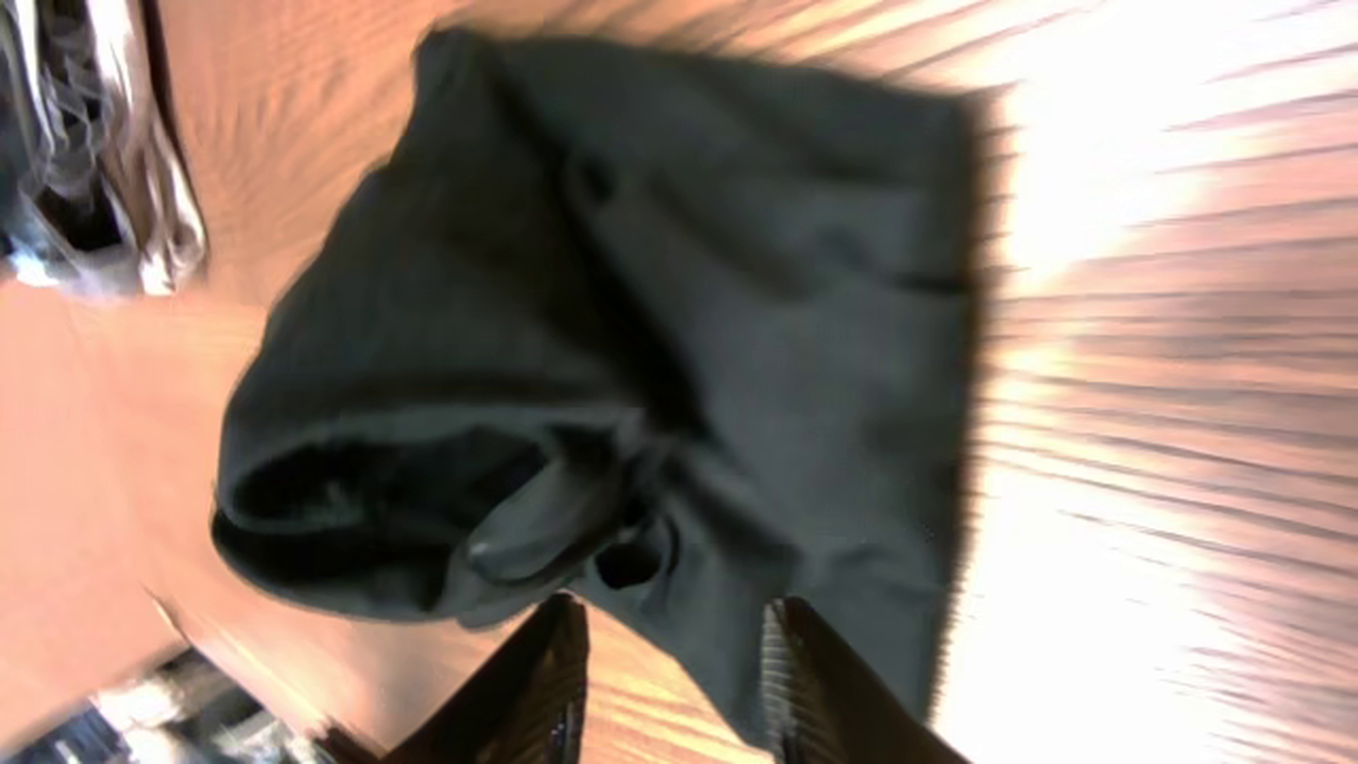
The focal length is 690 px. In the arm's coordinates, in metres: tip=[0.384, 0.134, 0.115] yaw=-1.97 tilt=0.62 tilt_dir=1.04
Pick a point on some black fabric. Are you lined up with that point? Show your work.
Black fabric: pixel (601, 391)
Spot straight below the gripper: (917, 398)
Offset right in the picture ≈ -0.061 m
Offset up in the picture ≈ 0.005 m
Picture right, in the arm's axes = (cos(yaw), sin(yaw)) = (cos(-1.97), sin(-1.97)) = (-0.389, -0.921)
Picture up, in the arm's axes = (-sin(yaw), cos(yaw)) = (0.921, -0.389)
Move = offset right × picture right + offset up × picture up = -0.061 × (-0.389, -0.921) + 0.005 × (0.921, -0.389) = (0.028, 0.054) m
Goal = tip + move = (0.384, 0.134) + (0.028, 0.054) = (0.412, 0.188) m
Length of the move = √(0.028² + 0.054²) = 0.061 m
Lined up (within 0.02 m)? 0.061 ≥ 0.02, so no
